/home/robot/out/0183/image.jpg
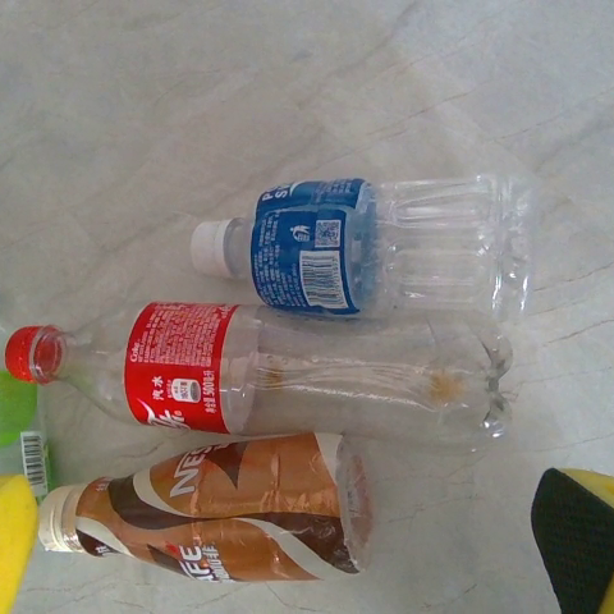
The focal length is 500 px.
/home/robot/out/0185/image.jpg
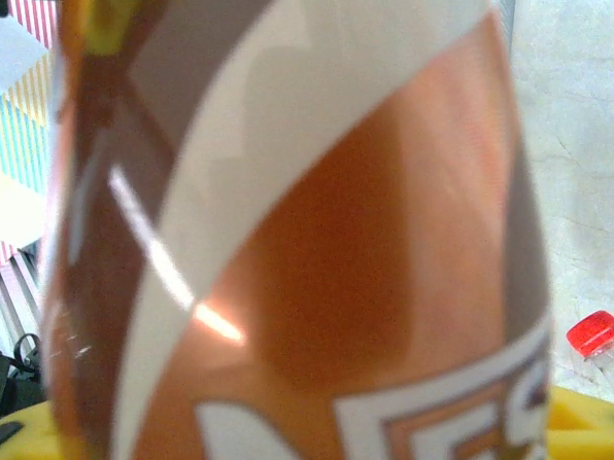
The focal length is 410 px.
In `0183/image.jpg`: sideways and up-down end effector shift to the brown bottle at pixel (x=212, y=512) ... Left by 2.8 centimetres and down by 9.3 centimetres
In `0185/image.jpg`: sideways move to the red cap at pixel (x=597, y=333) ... Right by 17.2 centimetres
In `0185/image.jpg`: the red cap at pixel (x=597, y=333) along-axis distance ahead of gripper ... 12.1 centimetres
